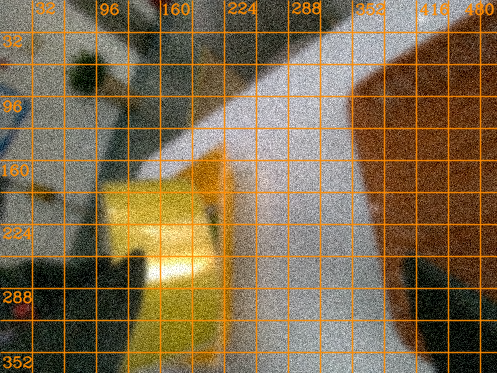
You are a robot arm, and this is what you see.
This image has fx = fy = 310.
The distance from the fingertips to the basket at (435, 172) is 33 cm.
